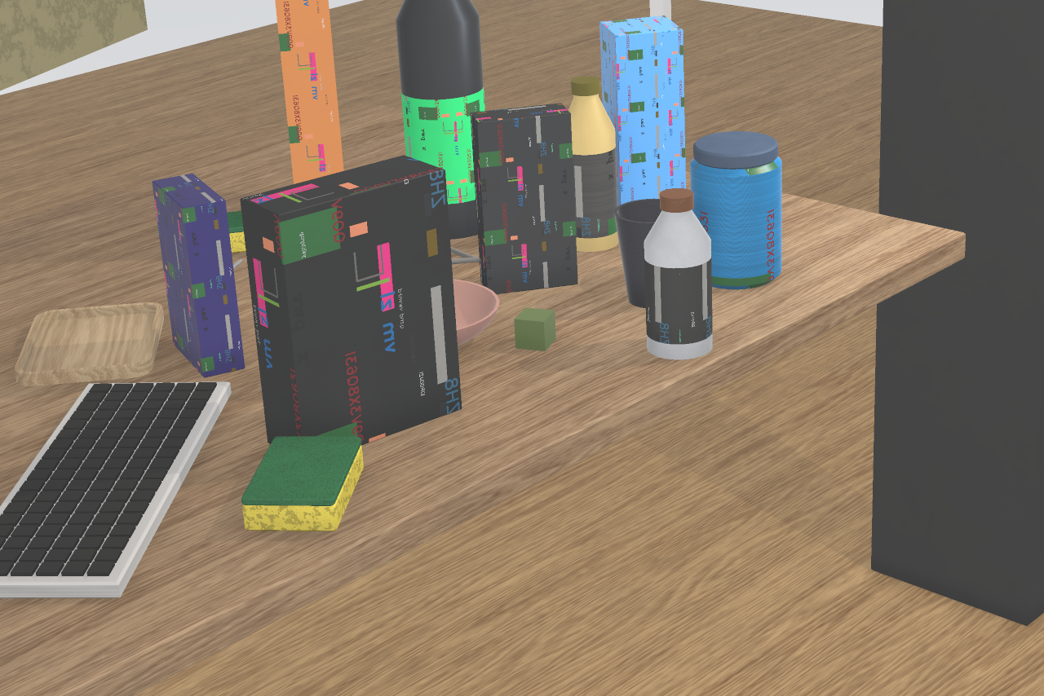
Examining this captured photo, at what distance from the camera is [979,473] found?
3.015m

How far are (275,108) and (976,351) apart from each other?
362.4cm

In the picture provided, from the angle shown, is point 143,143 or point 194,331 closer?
point 194,331

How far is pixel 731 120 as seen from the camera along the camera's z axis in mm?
5771

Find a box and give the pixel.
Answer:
(524, 197)

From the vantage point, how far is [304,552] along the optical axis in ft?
4.693

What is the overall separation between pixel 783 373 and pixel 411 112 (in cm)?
212.0

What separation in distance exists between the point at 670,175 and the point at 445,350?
1.646 ft

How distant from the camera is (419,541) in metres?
1.492

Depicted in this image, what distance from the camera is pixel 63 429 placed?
161.7cm

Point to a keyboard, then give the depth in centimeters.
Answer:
(103, 487), 151.1 centimeters

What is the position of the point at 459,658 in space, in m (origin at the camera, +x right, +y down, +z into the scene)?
(-0.099, 0.494, 3.048)

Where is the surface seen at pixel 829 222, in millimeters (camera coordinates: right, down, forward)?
(328, -134, 2051)

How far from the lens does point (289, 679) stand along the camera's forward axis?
301.8 centimetres

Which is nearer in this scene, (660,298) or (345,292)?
(345,292)

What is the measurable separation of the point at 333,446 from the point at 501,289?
41.5 cm

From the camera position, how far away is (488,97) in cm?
615.3

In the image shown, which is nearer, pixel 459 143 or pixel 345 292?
pixel 345 292

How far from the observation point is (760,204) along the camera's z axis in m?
1.848
